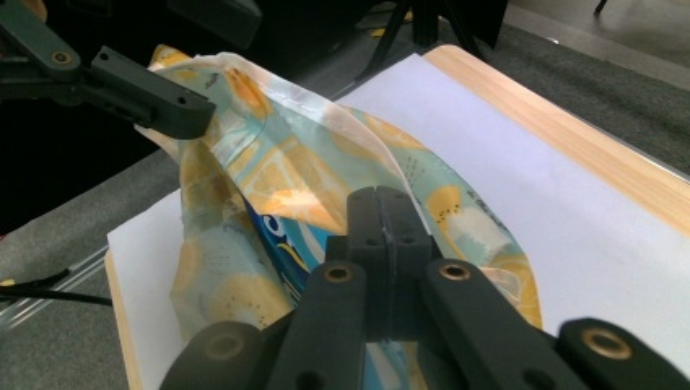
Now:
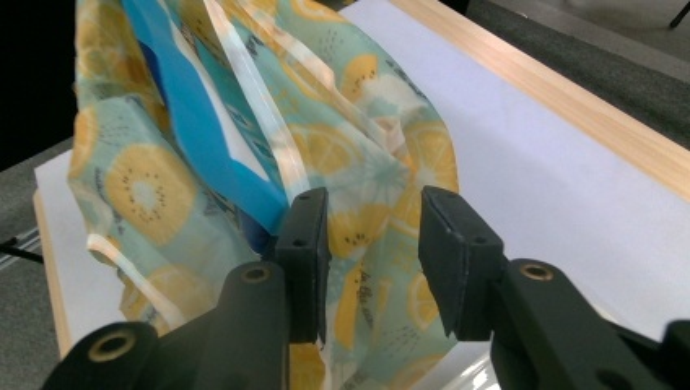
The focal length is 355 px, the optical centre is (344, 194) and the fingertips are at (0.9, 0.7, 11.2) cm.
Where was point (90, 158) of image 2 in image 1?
[193, 283]
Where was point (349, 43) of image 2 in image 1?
[430, 173]
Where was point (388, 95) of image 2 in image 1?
[474, 232]
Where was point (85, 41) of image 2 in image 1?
[187, 178]
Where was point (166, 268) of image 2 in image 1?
out of view
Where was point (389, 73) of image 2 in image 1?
[472, 206]
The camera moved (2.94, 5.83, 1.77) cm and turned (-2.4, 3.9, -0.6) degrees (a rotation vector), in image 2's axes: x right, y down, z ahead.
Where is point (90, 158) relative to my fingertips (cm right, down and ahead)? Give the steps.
In image 1: (193, 283)
Lens distortion: small
Without the rotation = (193, 283) rotated by (2.4, -3.9, 0.6) degrees = (164, 268)
Shift in y = 268 - 158 = 110 px
Pixels from centre = 268 - 194 = 74 px
Depth = (focal length * move down - pixels from centre * move ahead) / shift = (355 * 5.83 - 74 * 1.77) / 110 = (2069.65 - 130.98) / 110 = 1938.67 / 110 = 17.6 cm
Right of the camera = (x - centre x) * depth / focal length = (90 - 344) * 17.6 / 355 = -12.6 cm
Down from the camera = (y - centre y) * depth / focal length = (158 - 194) * 17.6 / 355 = -1.8 cm
From the fingertips = (right, down, depth) - fingertips = (-12.6, -1.8, 17.6) - (0.9, 0.7, 11.2) = (-13.5, -2.5, 6.4) cm
Between the fingers? no
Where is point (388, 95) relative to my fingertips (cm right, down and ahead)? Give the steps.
In image 1: (474, 232)
Lens distortion: small
Without the rotation = (474, 232) rotated by (2.4, -3.9, 0.6) degrees = (446, 218)
Shift in y = 218 - 95 = 123 px
Pixels from centre = 218 - 194 = 24 px
Depth = (focal length * move down - pixels from centre * move ahead) / shift = (355 * 5.83 - 24 * 1.77) / 123 = (2069.65 - 42.48) / 123 = 2027.17 / 123 = 16.5 cm
Right of the camera = (x - centre x) * depth / focal length = (388 - 344) * 16.5 / 355 = 2.0 cm
Down from the camera = (y - centre y) * depth / focal length = (95 - 194) * 16.5 / 355 = -4.6 cm
From the fingertips = (right, down, depth) - fingertips = (2.0, -4.6, 16.5) - (0.9, 0.7, 11.2) = (1.1, -5.3, 5.3) cm
Between the fingers? no
